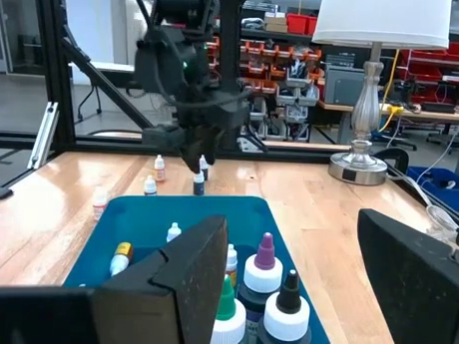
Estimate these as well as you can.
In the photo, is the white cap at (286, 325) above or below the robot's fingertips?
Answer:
The white cap at (286, 325) appears below the robot's fingertips in the photo.
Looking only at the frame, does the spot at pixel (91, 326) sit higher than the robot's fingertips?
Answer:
No.
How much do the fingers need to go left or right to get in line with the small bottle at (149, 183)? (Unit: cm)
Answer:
That's 18.7 centimeters left.
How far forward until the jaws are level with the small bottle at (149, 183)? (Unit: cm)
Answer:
36.5 centimeters forward.
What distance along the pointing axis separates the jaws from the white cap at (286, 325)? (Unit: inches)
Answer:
1.9 inches forward.
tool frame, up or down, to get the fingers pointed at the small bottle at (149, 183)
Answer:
Move down.
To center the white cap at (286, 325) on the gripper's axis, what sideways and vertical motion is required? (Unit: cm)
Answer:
Move 0.4 centimeters right and 9.8 centimeters down.
